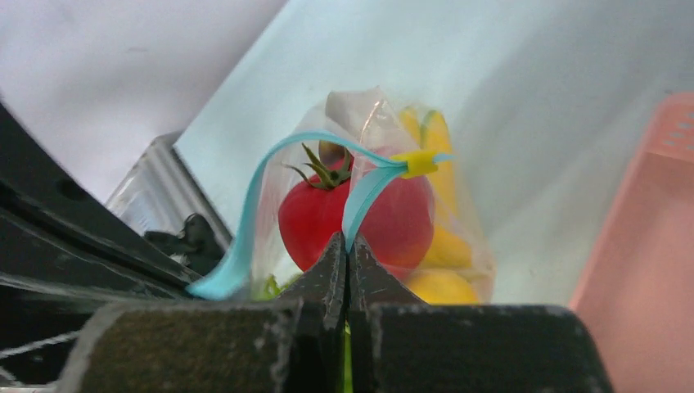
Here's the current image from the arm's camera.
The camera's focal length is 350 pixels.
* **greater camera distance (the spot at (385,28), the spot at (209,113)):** The spot at (209,113)
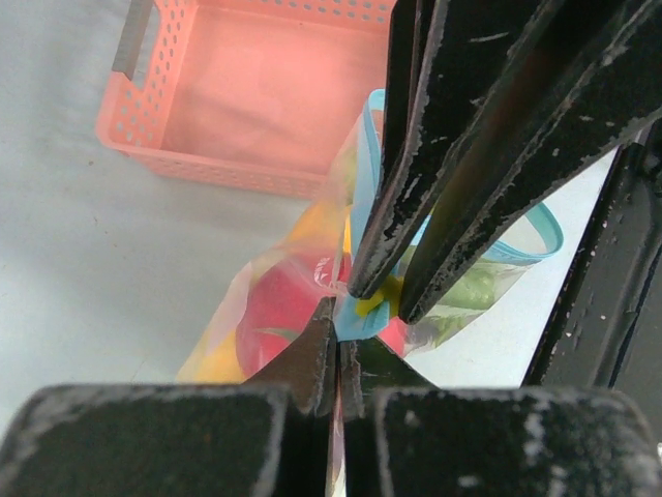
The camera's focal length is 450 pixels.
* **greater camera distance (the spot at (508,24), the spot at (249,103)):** The spot at (249,103)
